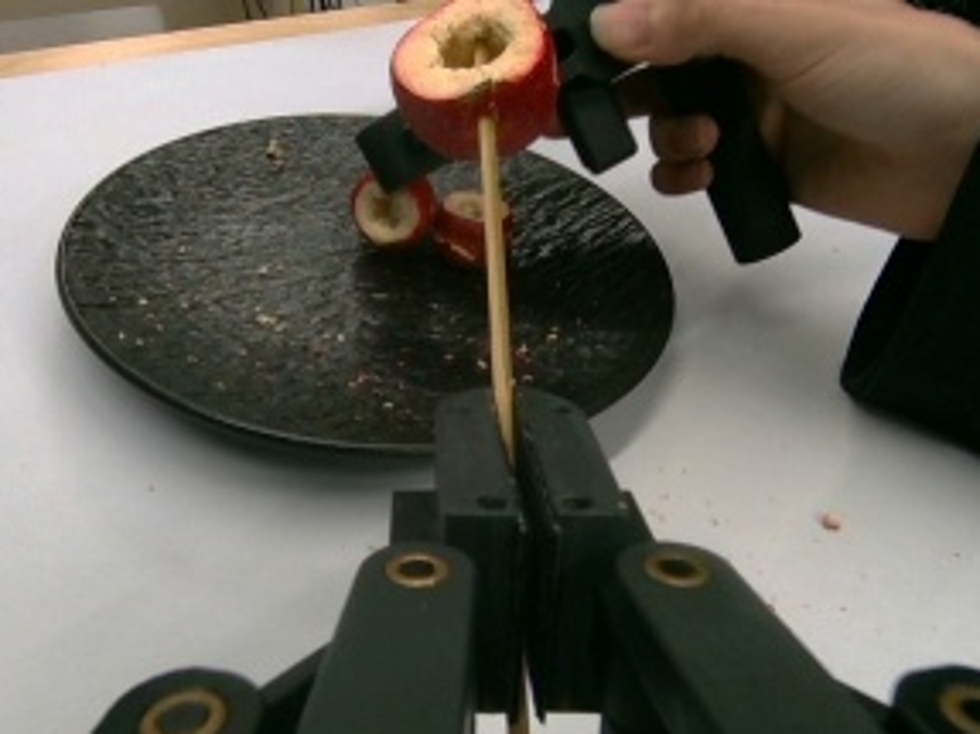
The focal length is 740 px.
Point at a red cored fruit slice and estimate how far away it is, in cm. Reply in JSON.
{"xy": [394, 213], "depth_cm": 26.7}
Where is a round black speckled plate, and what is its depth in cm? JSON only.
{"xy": [302, 332], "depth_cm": 23.6}
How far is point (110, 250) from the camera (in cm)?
23.9
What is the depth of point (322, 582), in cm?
18.2
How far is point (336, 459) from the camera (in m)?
0.212
